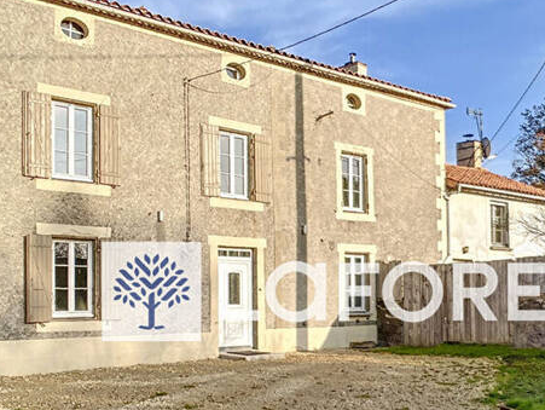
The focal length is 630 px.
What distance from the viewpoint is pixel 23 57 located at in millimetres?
11809

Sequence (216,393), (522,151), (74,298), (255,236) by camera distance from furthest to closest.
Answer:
(522,151) → (255,236) → (74,298) → (216,393)

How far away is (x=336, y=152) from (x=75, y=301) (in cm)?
696

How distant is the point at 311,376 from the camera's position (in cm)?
1053

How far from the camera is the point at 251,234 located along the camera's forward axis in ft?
45.4

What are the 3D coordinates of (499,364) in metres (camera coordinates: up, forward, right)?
(-3.04, 11.38, 4.37)

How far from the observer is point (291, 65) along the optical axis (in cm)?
1509

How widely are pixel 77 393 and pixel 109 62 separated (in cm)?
638

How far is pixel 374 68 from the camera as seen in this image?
1697 cm

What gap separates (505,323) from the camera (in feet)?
44.6

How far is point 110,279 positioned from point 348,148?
6.67 metres

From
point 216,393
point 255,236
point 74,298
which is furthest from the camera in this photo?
point 255,236

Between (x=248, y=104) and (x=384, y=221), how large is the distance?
4.57m

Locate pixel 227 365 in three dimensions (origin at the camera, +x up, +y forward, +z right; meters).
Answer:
(-3.10, 12.04, -0.84)

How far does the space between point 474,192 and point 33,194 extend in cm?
1264

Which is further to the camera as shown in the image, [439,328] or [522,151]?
[522,151]

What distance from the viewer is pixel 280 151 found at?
1465 centimetres

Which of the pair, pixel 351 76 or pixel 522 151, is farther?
pixel 522 151

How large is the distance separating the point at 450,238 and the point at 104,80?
409 inches

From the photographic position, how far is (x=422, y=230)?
16706mm

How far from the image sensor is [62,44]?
12268 mm

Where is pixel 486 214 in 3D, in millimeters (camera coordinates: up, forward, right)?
(-286, 19196, 6719)
